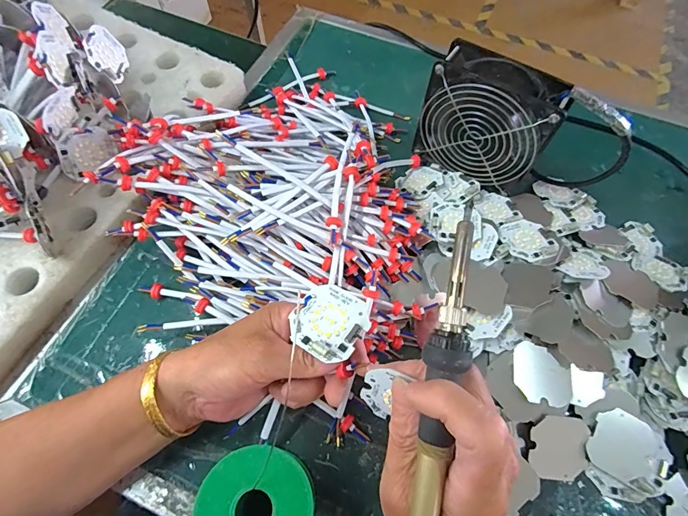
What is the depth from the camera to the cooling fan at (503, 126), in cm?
37.2
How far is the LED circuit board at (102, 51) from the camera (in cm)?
39.7
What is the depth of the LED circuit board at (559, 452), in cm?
29.1
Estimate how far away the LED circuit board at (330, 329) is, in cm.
23.6
